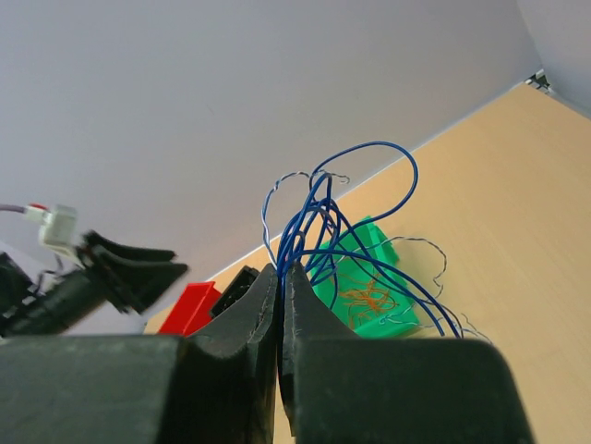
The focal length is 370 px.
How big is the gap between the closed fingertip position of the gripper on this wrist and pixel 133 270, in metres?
0.354

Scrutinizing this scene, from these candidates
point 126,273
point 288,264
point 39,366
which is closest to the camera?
point 39,366

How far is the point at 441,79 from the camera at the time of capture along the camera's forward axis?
66.7cm

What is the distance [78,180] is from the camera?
81.6cm

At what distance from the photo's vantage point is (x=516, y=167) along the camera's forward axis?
0.539m

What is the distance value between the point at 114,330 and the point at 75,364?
3.801ft

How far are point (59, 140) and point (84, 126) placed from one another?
7.1 cm

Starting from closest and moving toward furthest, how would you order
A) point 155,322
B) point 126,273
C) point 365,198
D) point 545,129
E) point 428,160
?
point 126,273 → point 545,129 → point 428,160 → point 365,198 → point 155,322

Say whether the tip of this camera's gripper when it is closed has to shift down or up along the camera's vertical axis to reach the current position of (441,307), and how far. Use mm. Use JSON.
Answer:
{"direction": "down", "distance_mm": 83}

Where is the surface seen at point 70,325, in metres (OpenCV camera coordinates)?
(-0.272, 0.120, 0.433)

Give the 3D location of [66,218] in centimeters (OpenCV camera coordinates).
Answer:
(-26.1, -0.7, 40.8)

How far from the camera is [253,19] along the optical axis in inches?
24.25

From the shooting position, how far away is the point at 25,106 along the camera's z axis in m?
0.714

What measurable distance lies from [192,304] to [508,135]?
0.718 m

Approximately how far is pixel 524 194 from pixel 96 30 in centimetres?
74.0

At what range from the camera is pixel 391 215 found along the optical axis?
25.89 inches

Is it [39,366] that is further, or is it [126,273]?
[126,273]

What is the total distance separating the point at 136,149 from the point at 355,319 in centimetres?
56.9

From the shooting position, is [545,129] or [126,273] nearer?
[126,273]

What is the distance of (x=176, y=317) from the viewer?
81.2cm

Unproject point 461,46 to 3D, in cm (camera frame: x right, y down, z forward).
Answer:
(28.8, -31.2, 63.3)

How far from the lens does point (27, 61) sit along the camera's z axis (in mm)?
662

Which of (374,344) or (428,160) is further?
(428,160)

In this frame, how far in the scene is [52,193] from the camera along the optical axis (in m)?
0.841

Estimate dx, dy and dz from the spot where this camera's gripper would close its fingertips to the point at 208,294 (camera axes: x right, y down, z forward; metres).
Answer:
(-0.179, 0.126, 0.606)

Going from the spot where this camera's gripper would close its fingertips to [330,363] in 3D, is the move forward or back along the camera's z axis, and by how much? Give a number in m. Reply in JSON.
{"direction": "back", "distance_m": 0.117}

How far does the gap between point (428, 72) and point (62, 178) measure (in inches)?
31.62
